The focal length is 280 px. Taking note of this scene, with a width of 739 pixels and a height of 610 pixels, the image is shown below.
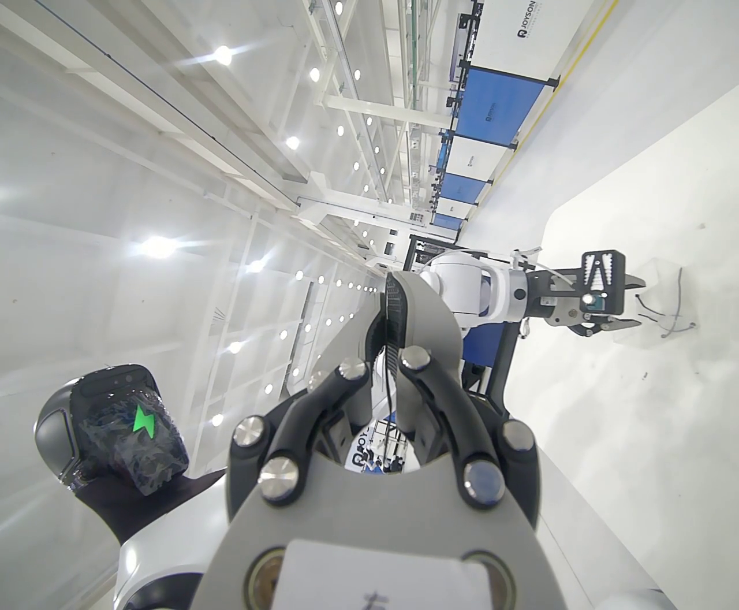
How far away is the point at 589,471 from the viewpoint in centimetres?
41.0

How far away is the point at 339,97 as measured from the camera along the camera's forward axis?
14.174ft

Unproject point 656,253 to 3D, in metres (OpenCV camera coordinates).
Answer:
(0.420, -0.059, 0.402)

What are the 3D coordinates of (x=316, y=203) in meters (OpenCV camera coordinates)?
(-1.059, -1.627, 4.976)

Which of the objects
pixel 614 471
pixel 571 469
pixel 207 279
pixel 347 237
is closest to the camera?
pixel 614 471

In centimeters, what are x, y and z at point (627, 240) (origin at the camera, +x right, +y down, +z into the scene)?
(44.0, -9.3, 47.4)

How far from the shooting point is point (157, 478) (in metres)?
0.400

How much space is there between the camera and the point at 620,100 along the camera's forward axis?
178.2 cm

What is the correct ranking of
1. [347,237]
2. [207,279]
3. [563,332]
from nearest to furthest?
[563,332] → [207,279] → [347,237]

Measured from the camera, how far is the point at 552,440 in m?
0.519

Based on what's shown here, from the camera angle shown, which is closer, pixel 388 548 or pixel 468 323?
pixel 388 548

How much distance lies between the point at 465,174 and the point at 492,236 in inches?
55.45

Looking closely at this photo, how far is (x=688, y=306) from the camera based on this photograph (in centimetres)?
32.8

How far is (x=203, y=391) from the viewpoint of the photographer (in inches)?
163.05

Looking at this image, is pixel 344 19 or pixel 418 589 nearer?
pixel 418 589

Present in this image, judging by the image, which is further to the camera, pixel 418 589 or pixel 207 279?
pixel 207 279

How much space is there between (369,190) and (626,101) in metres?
5.241

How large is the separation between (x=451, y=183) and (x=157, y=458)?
5482mm

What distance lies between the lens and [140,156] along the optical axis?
101.82 inches

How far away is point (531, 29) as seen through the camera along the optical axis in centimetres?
262.4

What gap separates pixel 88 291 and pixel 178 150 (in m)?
1.730

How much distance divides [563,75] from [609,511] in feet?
13.863

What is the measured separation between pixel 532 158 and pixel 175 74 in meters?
4.131
